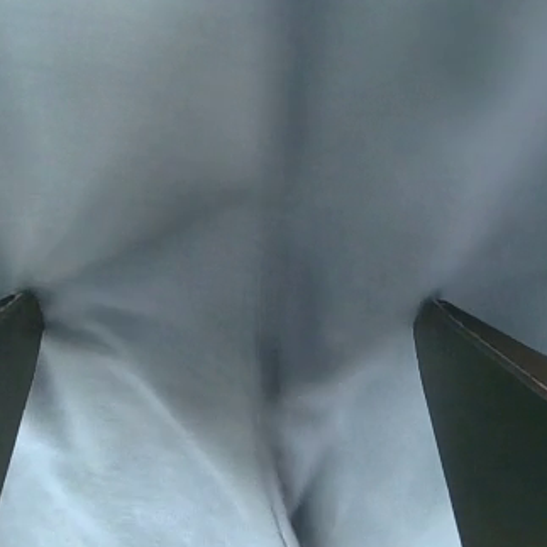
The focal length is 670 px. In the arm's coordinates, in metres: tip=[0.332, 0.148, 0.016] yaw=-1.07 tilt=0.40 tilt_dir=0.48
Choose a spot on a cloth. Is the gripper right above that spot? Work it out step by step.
Cloth: pixel (239, 90)
Spot straight below the gripper: (220, 312)
Gap right in the image ≈ 0.004 m
Gap up in the image ≈ 0.051 m
Image right, in the arm's axes = (cos(yaw), sin(yaw)) = (cos(-1.07), sin(-1.07)) = (0.480, -0.877)
Image up, in the arm's axes = (-sin(yaw), cos(yaw)) = (0.877, 0.480)
Move = gap right × image right + gap up × image up = 0.004 × (0.480, -0.877) + 0.051 × (0.877, 0.480) = (0.047, 0.021) m
New position = tip + move = (0.332, 0.148) + (0.047, 0.021) = (0.379, 0.169) m
Distance to move = √(0.047² + 0.021²) = 0.051 m
Lined up (within 0.02 m)? 0.051 ≥ 0.02, so no
